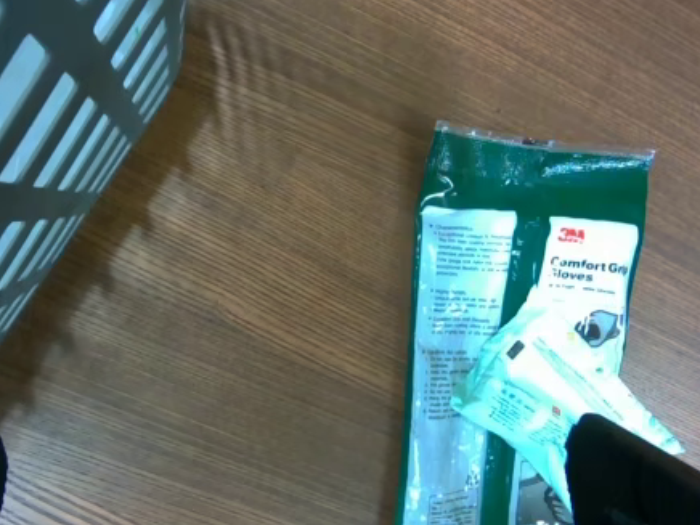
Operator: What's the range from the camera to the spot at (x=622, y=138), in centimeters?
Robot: 33cm, roughly.
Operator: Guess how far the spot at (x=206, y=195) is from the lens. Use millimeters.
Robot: Roughly 273mm.
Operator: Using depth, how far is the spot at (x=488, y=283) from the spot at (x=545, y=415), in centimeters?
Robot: Close to 8cm.
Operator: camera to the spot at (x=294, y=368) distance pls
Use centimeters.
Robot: Approximately 29cm.
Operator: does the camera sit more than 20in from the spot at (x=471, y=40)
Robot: no
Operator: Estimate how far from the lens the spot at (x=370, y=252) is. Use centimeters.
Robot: Estimated at 30cm.
